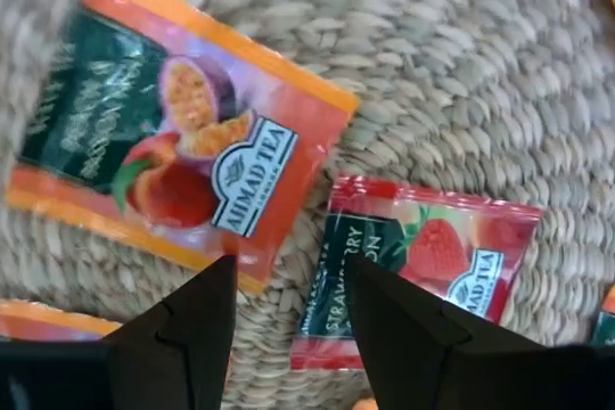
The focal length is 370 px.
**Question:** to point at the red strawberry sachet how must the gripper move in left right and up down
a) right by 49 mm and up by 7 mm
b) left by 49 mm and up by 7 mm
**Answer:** a

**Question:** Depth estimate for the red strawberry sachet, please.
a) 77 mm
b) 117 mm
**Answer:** b

